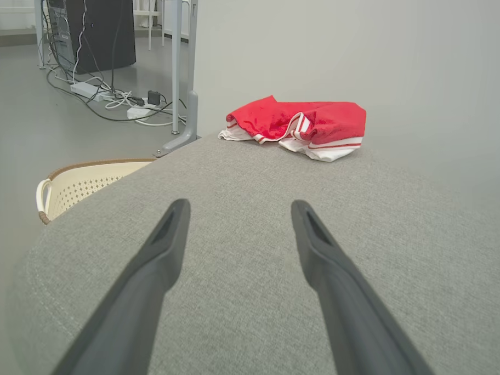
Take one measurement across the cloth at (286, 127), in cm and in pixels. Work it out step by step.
True size ≈ 20.7 cm
Endpoints: (227, 123), (363, 134)
Apparent size = √((363 - 227)² + (134 - 123)²) = 136 px
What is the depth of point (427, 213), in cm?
30.7
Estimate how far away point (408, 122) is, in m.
0.68
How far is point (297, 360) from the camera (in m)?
0.18
